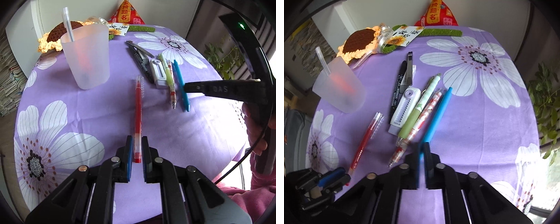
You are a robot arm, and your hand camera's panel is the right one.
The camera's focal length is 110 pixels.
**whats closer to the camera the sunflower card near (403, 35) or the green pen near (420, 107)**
green pen

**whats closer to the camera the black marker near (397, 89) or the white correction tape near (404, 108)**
white correction tape

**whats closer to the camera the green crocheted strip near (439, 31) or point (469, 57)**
point (469, 57)

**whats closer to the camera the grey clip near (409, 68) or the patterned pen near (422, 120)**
patterned pen

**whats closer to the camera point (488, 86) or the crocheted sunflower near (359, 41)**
point (488, 86)

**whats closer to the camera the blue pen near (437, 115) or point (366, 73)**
blue pen near (437, 115)

